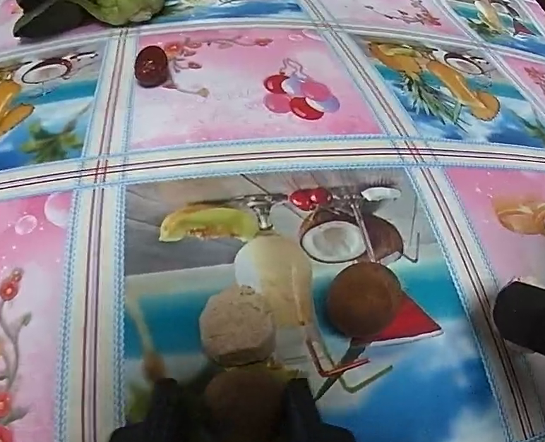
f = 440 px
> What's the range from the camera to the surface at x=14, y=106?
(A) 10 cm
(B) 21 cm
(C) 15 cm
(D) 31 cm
(B)
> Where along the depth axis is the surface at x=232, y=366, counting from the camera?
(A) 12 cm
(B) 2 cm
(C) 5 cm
(A)
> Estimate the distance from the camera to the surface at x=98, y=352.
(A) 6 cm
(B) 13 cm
(B)
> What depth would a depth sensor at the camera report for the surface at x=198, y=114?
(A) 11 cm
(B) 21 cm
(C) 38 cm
(B)
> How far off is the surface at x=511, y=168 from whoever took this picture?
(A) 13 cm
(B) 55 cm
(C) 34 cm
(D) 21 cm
(D)
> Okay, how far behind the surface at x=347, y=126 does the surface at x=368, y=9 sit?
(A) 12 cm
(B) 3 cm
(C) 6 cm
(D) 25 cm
(A)
